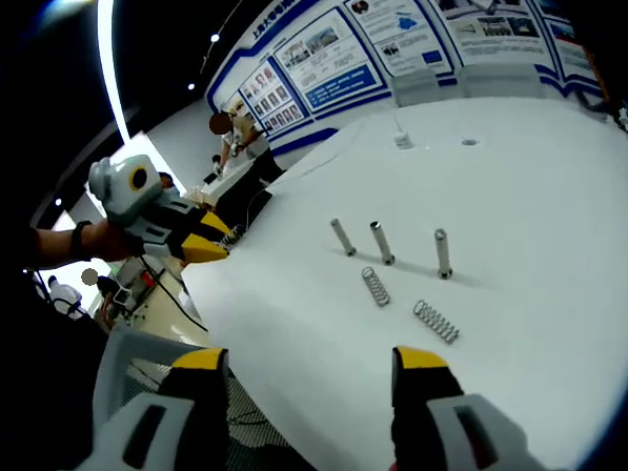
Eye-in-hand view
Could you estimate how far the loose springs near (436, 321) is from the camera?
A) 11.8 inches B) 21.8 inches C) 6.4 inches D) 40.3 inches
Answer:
C
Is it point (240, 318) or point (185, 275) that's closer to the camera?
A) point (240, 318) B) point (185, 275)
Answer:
A
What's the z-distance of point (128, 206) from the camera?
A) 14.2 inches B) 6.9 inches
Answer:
B
